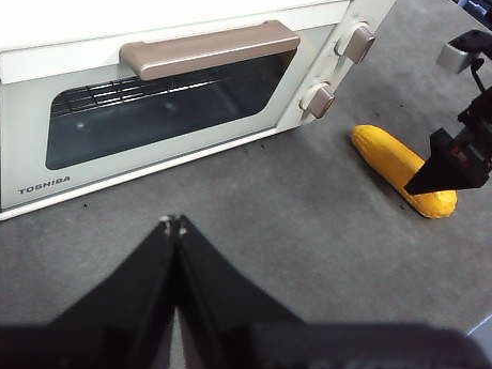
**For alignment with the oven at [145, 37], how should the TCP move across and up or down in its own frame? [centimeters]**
1.9 left, 2.1 up

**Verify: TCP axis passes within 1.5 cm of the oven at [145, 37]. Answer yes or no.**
no

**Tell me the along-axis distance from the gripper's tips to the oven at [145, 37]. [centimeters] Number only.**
20.2

